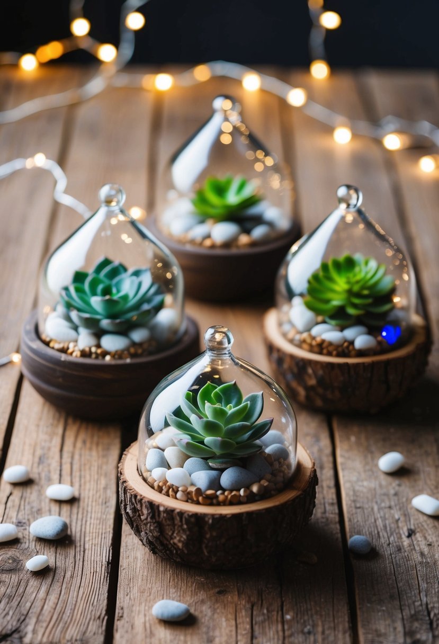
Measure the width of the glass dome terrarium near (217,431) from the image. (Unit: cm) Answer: roughly 9.8cm
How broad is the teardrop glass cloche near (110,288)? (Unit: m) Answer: That'd be about 0.106m.
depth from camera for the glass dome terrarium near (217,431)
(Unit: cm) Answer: About 79.6cm.
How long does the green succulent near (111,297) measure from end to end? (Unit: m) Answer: Approximately 0.075m.
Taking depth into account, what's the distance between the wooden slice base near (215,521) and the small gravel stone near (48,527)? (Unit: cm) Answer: ~13.0cm
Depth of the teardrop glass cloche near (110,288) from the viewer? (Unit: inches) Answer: That's 37.9in.
